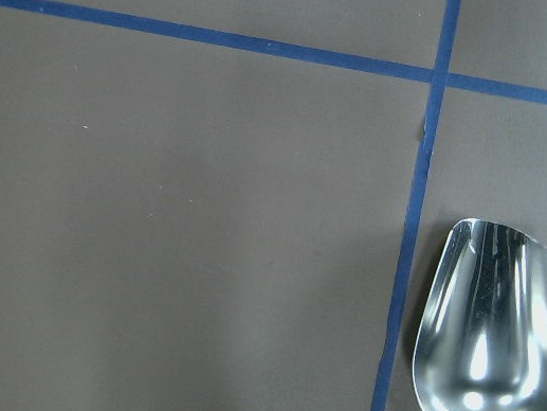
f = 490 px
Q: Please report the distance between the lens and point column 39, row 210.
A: Maybe 34.4 cm.
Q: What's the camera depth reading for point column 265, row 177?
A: Point column 265, row 177 sits about 34.7 cm away.
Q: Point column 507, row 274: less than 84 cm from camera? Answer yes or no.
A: yes
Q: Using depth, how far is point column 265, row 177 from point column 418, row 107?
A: They're about 11.9 cm apart.
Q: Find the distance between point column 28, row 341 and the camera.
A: Looks like 34.5 cm.
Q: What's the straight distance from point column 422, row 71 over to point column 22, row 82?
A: Looks like 28.4 cm.
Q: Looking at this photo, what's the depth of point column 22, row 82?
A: About 34.3 cm.
